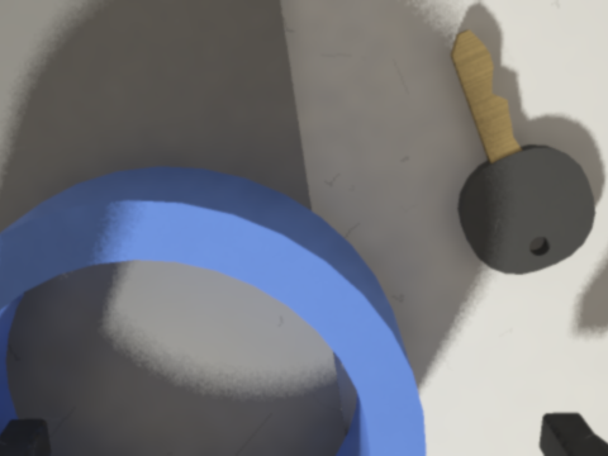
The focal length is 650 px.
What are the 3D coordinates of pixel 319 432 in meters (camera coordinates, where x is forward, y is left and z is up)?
(0.142, -0.003, -0.045)

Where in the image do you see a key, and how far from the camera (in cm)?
(516, 181), 12.3 cm

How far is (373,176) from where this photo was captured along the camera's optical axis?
0.126 meters

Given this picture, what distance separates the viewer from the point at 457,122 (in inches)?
4.84

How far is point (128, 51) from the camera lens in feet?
0.383

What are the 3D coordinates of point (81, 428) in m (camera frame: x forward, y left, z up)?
(0.142, 0.049, -0.045)

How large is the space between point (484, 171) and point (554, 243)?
0.020 meters

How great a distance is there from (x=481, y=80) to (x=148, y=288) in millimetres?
76

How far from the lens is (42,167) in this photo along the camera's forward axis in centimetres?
12.3

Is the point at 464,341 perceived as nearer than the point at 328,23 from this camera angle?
No

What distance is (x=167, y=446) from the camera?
0.143m

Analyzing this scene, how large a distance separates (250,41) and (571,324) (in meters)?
0.087

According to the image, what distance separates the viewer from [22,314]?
0.133 m

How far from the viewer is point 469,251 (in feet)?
0.430

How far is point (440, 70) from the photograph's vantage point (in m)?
0.120
